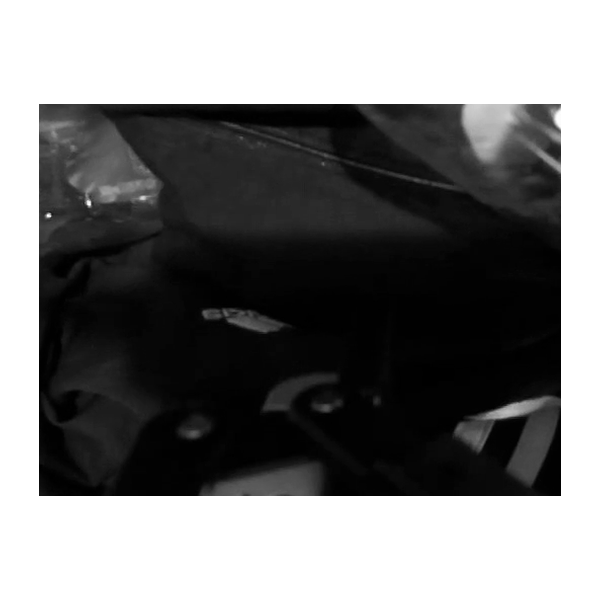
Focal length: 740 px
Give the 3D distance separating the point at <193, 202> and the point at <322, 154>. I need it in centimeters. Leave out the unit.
4.3
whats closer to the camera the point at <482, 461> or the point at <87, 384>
point at <482, 461>
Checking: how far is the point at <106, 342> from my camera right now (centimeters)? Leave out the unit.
24.2
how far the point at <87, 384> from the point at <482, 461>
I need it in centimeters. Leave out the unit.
16.3
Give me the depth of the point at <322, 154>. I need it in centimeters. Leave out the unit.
21.5
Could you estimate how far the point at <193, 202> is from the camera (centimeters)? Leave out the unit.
23.3
